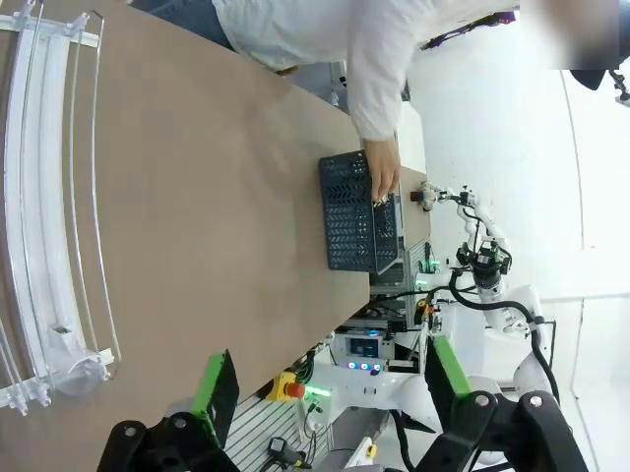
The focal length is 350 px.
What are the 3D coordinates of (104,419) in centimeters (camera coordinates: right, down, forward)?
(-24.8, 18.9, 32.2)

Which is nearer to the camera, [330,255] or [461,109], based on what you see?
[330,255]

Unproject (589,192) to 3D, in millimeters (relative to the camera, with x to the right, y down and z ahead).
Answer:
(3310, -763, 3509)

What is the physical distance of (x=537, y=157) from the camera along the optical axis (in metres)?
3.792

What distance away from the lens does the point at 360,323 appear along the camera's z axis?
3032 millimetres

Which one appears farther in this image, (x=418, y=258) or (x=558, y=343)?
(x=558, y=343)

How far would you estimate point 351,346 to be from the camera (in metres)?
3.179

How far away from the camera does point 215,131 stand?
1.671 ft

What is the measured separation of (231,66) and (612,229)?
470.8 centimetres

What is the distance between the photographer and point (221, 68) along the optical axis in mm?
515

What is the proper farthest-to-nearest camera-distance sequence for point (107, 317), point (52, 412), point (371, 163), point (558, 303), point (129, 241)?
1. point (558, 303)
2. point (371, 163)
3. point (129, 241)
4. point (107, 317)
5. point (52, 412)

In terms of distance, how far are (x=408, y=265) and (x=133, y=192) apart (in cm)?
248.9

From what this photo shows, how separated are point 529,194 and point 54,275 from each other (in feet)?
15.277

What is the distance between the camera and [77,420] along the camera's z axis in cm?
28.9

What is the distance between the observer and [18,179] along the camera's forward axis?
0.796 ft

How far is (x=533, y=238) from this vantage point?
12.811 ft

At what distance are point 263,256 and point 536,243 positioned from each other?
427.7 centimetres
